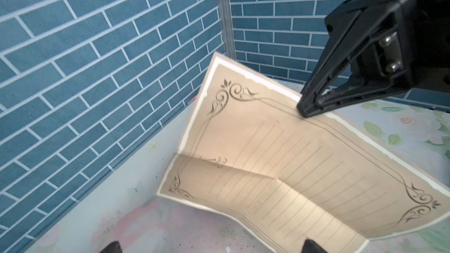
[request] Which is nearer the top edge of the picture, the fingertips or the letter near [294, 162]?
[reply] The letter near [294, 162] is closer to the top edge than the fingertips.
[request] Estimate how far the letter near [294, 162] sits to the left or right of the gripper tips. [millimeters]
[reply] Best guess: 91mm to the right.
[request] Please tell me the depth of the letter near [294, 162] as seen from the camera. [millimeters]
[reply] Roughly 190mm from the viewpoint.
